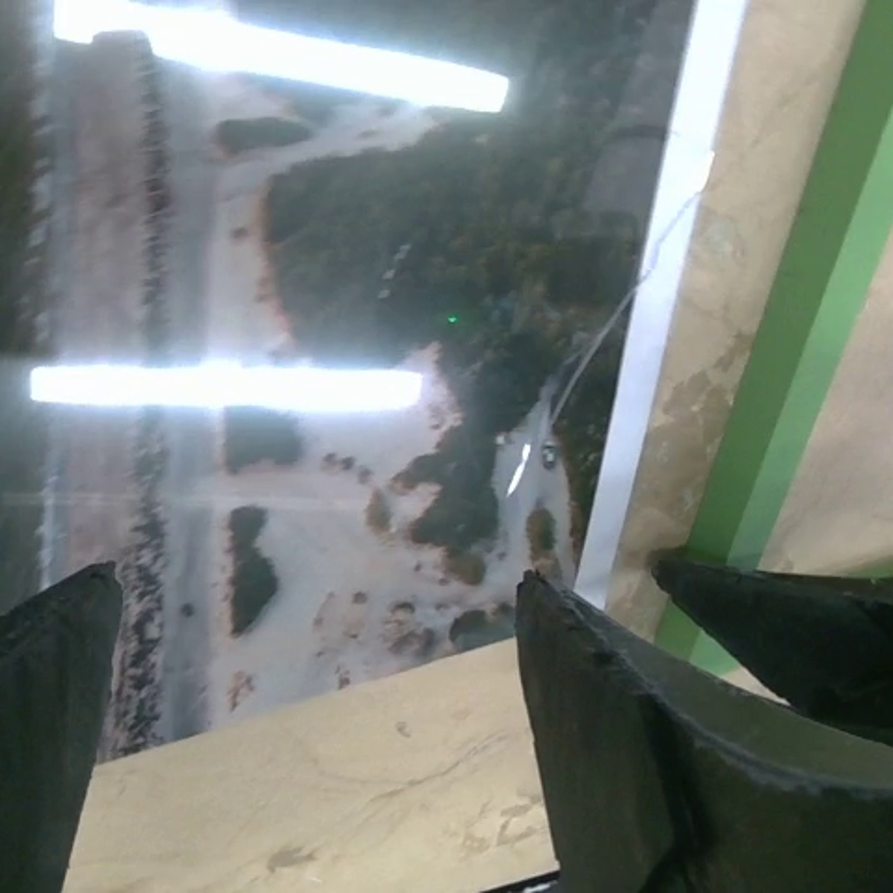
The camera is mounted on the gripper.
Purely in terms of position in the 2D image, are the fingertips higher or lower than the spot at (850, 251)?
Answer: lower
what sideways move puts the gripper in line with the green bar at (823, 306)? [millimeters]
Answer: 157 millimeters right
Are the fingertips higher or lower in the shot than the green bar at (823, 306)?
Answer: lower
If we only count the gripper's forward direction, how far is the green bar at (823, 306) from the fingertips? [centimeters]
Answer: 12.5 centimeters
